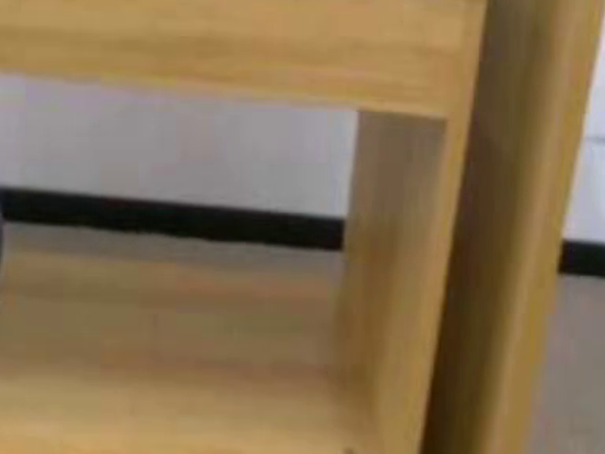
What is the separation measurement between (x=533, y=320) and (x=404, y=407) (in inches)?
5.27

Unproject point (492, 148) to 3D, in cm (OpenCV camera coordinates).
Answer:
(18.0, -5.6, 74.6)

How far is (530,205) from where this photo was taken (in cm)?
66.4

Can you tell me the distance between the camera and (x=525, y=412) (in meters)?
0.72

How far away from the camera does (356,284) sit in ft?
3.16

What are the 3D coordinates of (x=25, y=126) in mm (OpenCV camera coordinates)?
(-481, -130, 1302)

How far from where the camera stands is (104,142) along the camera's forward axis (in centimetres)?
132.5

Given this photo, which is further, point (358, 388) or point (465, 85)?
point (358, 388)

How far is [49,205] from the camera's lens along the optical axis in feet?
4.41

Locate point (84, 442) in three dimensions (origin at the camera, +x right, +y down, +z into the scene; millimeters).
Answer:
(-225, 166, 774)

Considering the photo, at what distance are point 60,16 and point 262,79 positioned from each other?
0.16 metres

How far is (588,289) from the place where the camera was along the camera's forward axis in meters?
1.39

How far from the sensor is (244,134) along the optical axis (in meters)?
1.34

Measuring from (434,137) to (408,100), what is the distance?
5.8cm

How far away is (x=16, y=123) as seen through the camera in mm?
1300

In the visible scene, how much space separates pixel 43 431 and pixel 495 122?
509 millimetres

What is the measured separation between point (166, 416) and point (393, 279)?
267 millimetres

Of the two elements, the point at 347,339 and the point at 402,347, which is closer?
the point at 402,347

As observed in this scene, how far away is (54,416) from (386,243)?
0.38 metres

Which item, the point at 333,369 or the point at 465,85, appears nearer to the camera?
the point at 465,85

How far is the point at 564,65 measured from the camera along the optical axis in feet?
2.02
